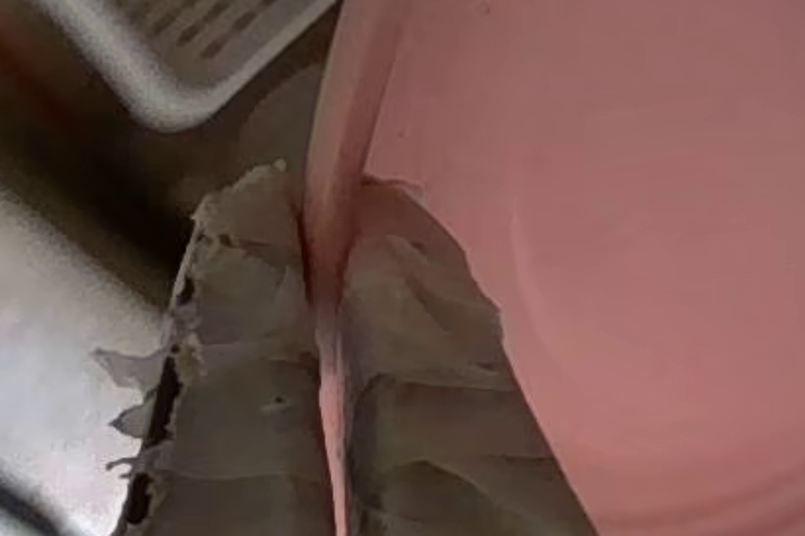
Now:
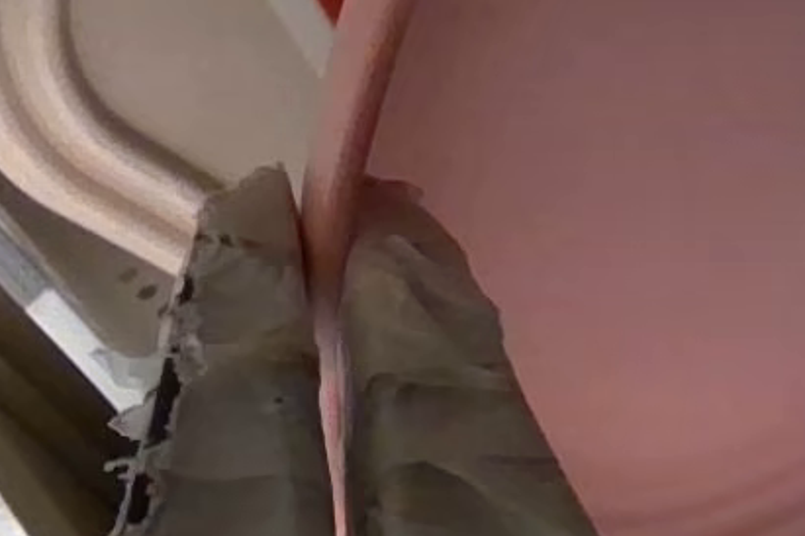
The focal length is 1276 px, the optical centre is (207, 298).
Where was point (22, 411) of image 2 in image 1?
[20, 152]
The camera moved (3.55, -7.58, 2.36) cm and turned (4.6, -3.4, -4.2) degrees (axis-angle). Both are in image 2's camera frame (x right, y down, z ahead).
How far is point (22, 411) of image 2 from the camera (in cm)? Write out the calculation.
Same point in image 1: (20, 152)
Lens distortion: small
With the camera's turn undone = (20, 152) rotated by (-4.6, 3.4, 4.2) degrees = (105, 245)
Parallax in y = 245 - 411 = -166 px
Pixels from centre = 245 - 298 = -53 px
Depth = (focal length · move down - pixels from centre · move ahead) / parallax = (1276 · (-7.58) - (-53) · 2.36) / (-166) = (-9672.08 - (-125.08)) / (-166) = -9547 / (-166) = 57.5 cm
